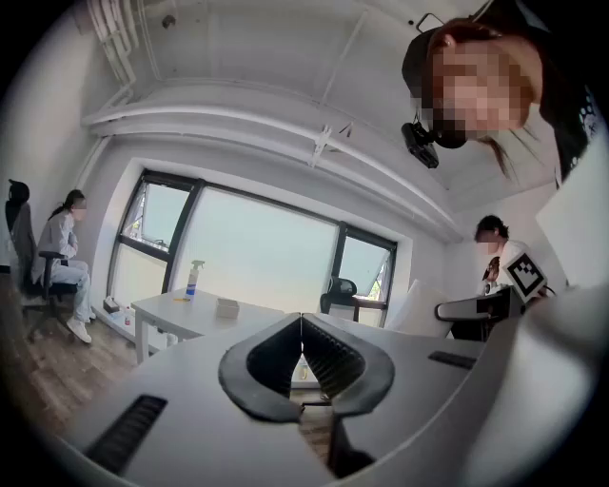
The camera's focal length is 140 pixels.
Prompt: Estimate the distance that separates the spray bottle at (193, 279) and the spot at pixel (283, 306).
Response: 89.3 cm

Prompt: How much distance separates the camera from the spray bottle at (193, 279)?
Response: 73.8 cm

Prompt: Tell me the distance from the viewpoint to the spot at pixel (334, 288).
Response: 106.8 cm

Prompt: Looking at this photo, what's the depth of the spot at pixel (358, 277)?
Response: 163.0 cm

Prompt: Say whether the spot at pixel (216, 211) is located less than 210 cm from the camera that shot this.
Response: yes

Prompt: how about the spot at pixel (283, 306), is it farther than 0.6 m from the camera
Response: yes

